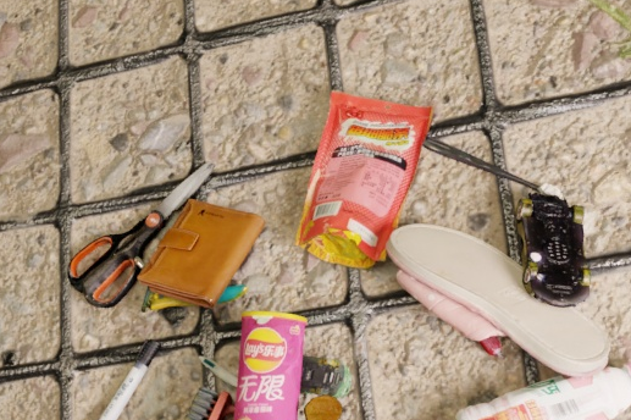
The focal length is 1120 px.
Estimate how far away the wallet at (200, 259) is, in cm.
131.2
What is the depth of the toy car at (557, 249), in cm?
117.3
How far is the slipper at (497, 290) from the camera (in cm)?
117.1
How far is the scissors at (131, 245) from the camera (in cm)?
136.6
